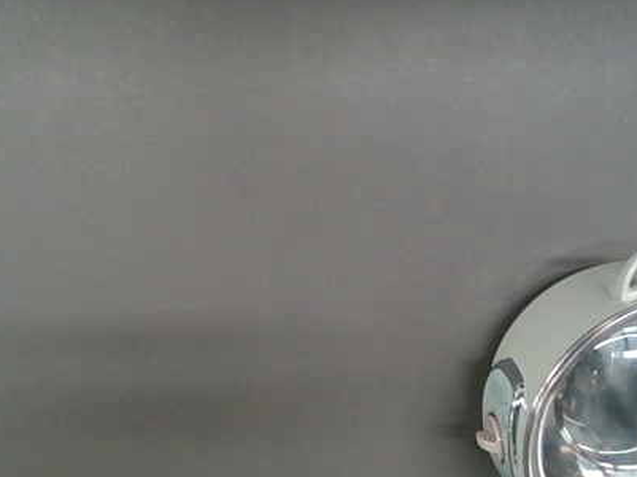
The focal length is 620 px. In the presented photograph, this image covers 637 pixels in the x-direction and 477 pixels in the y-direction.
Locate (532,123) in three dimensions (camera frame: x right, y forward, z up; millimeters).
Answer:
(186, 549, 99)

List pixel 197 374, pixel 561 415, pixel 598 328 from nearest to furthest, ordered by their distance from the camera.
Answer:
pixel 598 328, pixel 561 415, pixel 197 374

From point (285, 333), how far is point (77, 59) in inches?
12.26

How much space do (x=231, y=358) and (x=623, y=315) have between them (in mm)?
342

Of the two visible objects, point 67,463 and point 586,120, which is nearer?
point 586,120

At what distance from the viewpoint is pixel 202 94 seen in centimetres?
55.6

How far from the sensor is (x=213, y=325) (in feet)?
1.912

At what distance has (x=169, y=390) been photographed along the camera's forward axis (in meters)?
0.593

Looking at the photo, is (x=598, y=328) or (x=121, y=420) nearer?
(x=598, y=328)

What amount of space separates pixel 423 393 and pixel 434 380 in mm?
16

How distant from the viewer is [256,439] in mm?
597

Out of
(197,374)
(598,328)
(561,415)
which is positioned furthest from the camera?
(197,374)

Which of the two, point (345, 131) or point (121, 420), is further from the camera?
point (121, 420)

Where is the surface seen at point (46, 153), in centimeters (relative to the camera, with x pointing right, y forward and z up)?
(-25.2, 56.8, 7.8)

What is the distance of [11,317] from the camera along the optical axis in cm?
58.9

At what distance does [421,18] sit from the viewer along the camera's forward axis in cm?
54.2

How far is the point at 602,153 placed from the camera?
1.805ft

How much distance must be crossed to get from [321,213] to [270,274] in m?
0.074

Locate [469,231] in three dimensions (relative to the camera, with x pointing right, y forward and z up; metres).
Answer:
(0.136, 0.563, 0.006)

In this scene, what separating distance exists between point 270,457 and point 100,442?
174 millimetres

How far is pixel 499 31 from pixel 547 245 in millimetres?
191

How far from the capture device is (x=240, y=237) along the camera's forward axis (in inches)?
22.48

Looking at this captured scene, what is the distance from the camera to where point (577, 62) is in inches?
21.32
